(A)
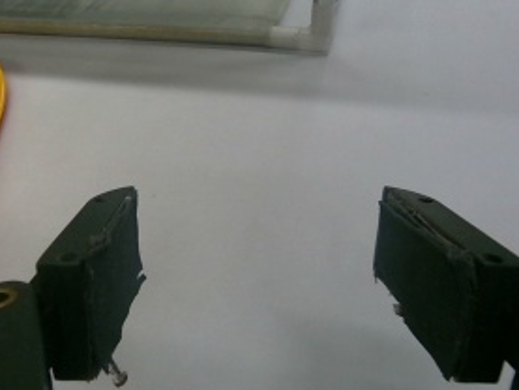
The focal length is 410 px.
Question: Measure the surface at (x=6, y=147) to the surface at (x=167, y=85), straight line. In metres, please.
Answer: 0.089 metres

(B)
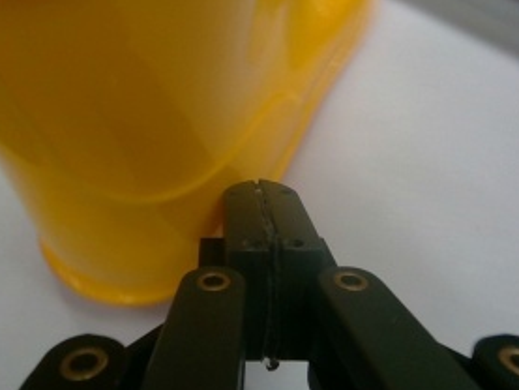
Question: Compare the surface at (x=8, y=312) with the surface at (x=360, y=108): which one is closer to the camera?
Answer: the surface at (x=8, y=312)

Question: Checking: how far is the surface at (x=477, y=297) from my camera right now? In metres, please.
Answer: 0.130 metres

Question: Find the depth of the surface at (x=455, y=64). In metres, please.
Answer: 0.184 metres

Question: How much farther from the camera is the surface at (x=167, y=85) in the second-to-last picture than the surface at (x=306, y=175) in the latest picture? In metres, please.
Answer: 0.068 metres

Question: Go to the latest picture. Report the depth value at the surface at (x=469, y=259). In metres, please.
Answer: 0.136 metres

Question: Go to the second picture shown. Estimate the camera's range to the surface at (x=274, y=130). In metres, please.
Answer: 0.139 metres

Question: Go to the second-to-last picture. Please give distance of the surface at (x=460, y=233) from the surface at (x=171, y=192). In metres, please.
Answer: 0.122 metres

